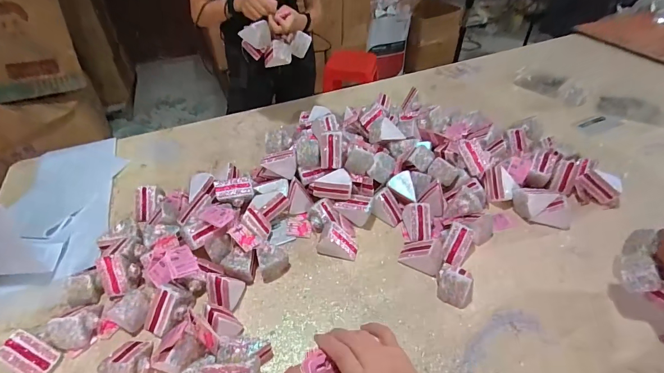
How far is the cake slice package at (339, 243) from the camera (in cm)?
78.4
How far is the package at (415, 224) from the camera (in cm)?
79.5
